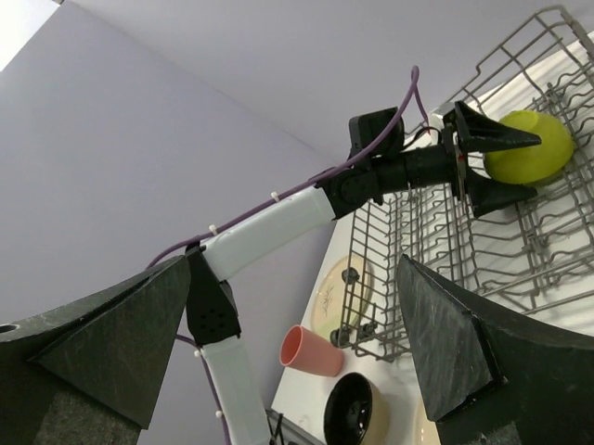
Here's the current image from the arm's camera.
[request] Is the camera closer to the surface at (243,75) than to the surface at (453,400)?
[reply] No
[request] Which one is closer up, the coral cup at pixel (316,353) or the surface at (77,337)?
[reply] Comparing how far the coral cup at pixel (316,353) and the surface at (77,337) are from the camera, the nearer is the surface at (77,337).
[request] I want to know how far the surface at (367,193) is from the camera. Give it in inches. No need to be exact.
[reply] The surface at (367,193) is at a depth of 19 inches.
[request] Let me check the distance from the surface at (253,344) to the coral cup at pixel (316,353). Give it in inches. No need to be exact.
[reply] Going straight from the surface at (253,344) to the coral cup at pixel (316,353) covers 12 inches.
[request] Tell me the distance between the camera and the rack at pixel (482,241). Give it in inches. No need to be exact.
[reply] The camera's distance to the rack at pixel (482,241) comes out to 21 inches.
